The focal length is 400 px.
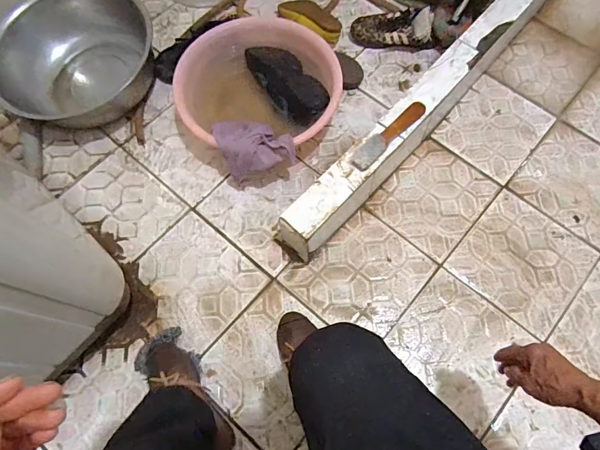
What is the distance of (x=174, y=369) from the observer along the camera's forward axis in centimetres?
70.7

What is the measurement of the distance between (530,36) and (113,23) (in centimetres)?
104.5

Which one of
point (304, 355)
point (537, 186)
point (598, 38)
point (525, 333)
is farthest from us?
point (598, 38)

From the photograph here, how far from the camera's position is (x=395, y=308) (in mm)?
795

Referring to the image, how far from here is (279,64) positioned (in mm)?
897

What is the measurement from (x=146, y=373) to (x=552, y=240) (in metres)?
0.879

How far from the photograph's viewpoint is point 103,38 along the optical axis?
3.414ft

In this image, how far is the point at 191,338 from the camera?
2.641 feet

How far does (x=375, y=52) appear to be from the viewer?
1.031 meters

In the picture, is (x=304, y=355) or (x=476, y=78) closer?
(x=304, y=355)

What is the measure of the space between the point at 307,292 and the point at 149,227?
0.380m

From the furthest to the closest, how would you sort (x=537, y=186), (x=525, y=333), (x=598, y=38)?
(x=598, y=38) → (x=537, y=186) → (x=525, y=333)

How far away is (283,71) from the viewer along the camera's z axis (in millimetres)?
895

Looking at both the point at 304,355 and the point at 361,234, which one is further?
the point at 361,234

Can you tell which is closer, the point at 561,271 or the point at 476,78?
the point at 561,271

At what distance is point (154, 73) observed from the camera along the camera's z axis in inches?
40.93

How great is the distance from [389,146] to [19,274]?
64.3 centimetres

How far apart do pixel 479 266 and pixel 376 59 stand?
0.588 m

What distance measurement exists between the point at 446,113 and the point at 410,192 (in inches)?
9.07

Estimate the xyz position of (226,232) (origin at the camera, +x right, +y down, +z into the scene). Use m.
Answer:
(-0.158, 0.018, 0.889)

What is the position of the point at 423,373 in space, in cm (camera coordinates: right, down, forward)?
(24.2, 29.2, 74.4)

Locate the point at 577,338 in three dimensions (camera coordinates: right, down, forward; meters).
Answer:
(0.553, 0.227, 0.735)

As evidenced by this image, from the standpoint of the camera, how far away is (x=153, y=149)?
97.3 centimetres
